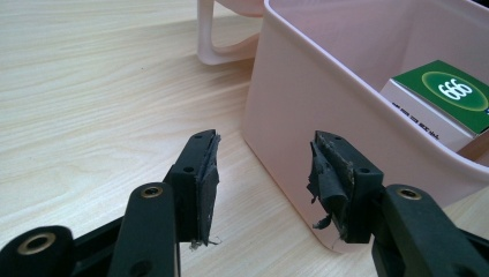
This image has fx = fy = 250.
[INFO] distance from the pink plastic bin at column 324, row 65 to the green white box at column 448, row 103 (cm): 14
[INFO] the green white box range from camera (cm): 20
